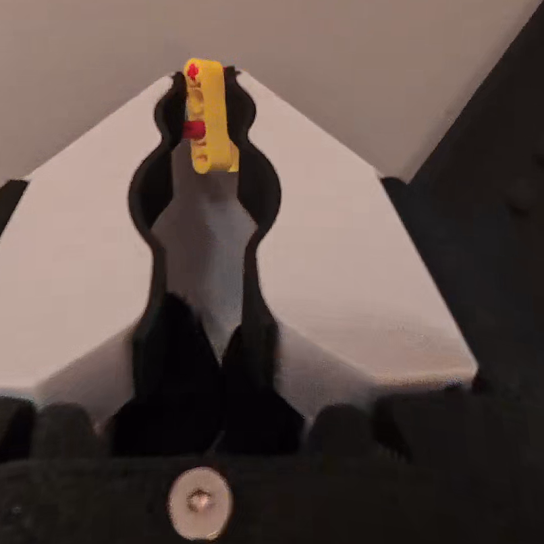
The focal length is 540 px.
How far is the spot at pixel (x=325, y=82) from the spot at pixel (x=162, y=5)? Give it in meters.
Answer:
Estimated: 0.061 meters.
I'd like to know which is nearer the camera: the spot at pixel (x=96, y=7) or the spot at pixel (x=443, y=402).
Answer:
The spot at pixel (x=443, y=402) is nearer.
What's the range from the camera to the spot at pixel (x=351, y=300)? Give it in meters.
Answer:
The depth is 0.079 meters.
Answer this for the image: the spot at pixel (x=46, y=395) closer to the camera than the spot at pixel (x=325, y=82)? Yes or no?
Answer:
Yes.
